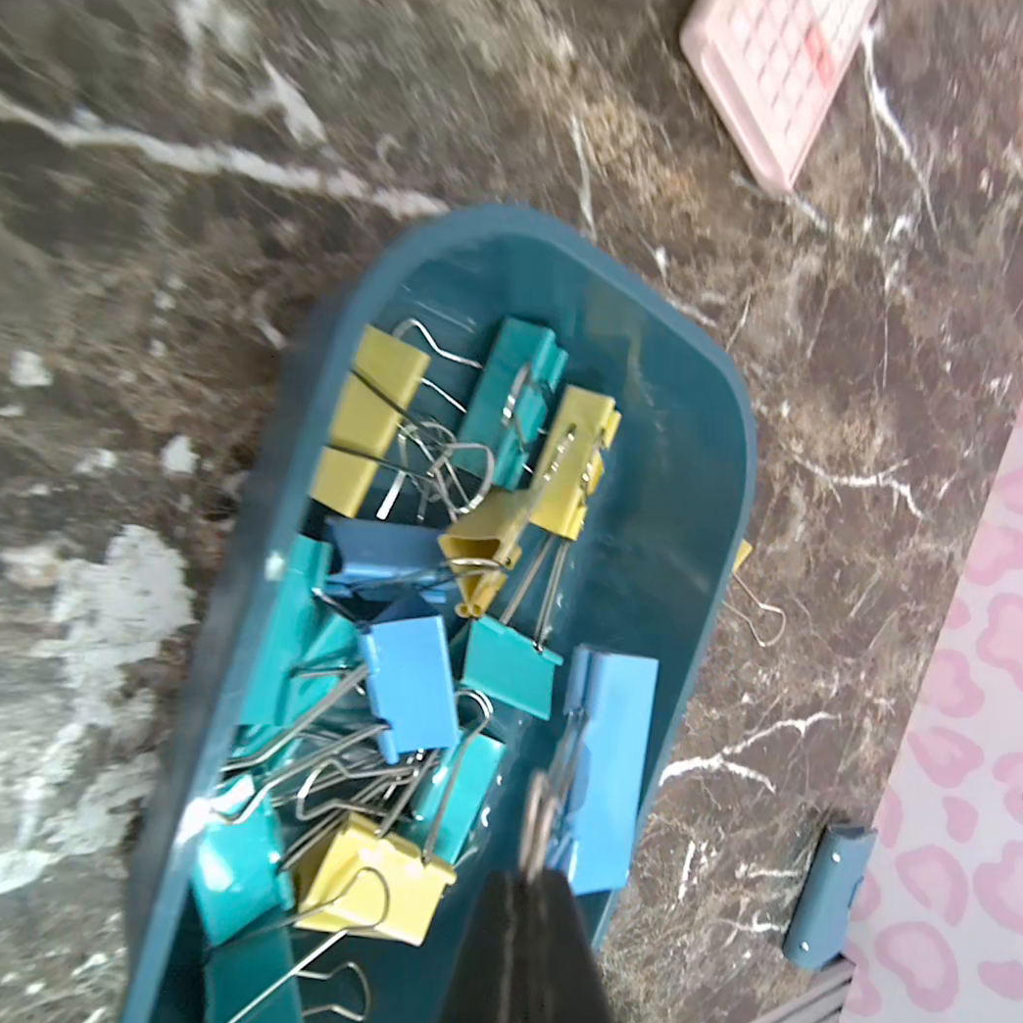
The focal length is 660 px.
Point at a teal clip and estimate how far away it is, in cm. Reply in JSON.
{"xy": [516, 387], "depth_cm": 22.0}
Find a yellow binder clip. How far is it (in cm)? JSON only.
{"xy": [588, 415], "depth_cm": 24.4}
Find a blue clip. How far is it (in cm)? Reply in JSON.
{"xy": [405, 640], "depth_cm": 21.1}
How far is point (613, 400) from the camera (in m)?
0.243
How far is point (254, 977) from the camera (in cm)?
19.7
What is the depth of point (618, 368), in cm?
23.9
